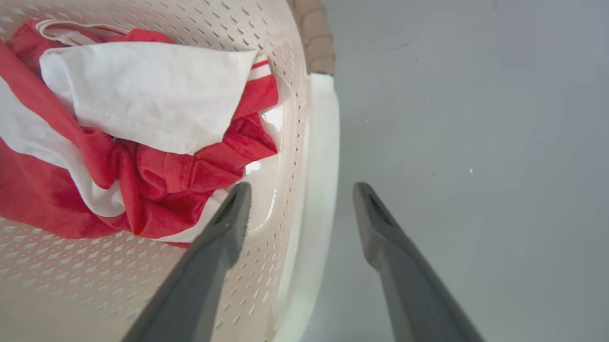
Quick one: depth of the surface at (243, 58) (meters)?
0.220

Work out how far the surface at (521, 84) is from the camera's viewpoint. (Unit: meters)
0.236

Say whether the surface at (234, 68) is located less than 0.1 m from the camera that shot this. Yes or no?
no

